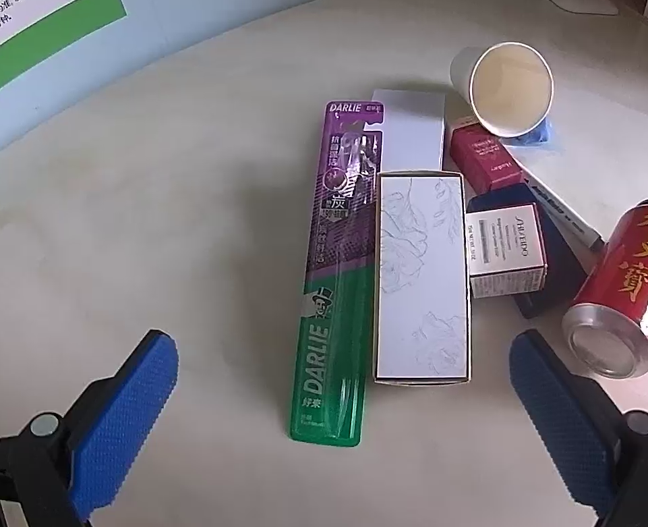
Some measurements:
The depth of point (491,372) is 24 cm.
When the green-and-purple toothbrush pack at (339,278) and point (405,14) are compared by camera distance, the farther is point (405,14).
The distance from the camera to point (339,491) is 22 cm.
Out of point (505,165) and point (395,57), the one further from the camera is point (395,57).
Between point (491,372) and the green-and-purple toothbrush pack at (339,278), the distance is 11 cm.
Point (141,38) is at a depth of 44 cm.
